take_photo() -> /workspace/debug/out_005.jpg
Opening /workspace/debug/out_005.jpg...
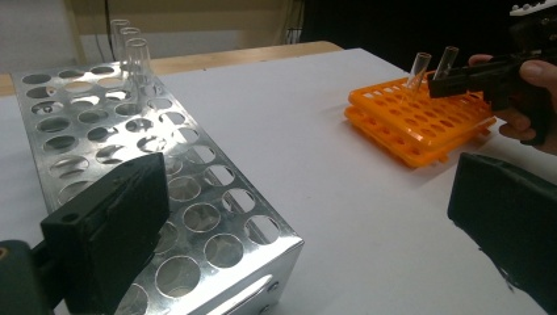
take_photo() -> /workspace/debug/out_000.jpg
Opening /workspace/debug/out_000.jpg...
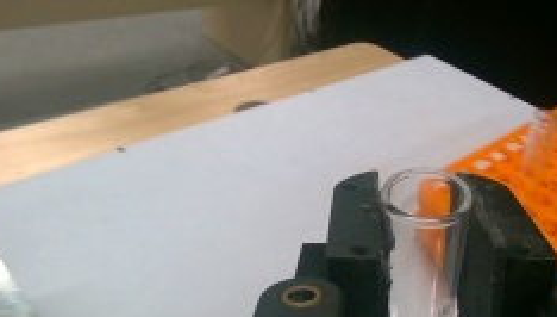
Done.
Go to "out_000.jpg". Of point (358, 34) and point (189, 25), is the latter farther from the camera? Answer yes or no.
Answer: Yes.
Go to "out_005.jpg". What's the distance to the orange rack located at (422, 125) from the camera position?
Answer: 32.8 centimetres from the camera.
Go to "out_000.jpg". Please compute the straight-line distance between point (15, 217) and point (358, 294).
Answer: It comes to 32.6 centimetres.
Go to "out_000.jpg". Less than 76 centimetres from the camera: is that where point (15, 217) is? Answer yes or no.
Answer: Yes.
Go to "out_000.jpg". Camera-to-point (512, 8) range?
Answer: I'd estimate 116.1 centimetres.
